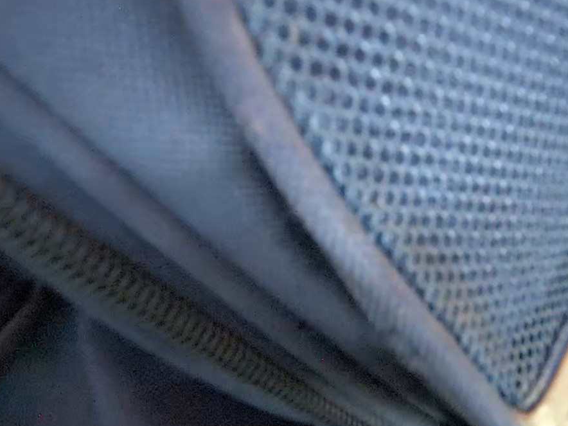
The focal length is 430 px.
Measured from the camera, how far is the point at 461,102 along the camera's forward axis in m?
0.052

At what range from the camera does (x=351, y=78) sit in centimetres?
5.0

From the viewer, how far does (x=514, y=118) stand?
5.3 centimetres

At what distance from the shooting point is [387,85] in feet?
0.165

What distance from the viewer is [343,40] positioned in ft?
0.160

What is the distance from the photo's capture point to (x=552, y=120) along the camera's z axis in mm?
55

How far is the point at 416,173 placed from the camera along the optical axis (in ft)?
0.176

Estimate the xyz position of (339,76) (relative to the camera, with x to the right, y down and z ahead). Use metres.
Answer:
(0.007, -0.015, 0.050)

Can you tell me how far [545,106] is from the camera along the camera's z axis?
0.176ft

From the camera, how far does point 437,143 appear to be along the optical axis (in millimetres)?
53

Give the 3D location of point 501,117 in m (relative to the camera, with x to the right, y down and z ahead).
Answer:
(0.029, -0.012, 0.053)
